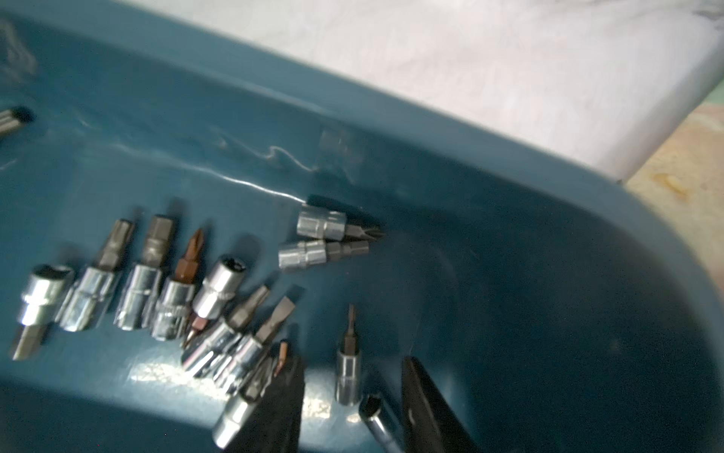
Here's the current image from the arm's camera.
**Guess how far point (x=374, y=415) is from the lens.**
98 mm

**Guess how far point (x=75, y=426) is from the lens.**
97 mm

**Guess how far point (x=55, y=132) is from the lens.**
89 mm

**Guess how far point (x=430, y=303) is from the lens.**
104 mm

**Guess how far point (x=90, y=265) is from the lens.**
90 mm

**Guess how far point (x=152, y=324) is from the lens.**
91 mm

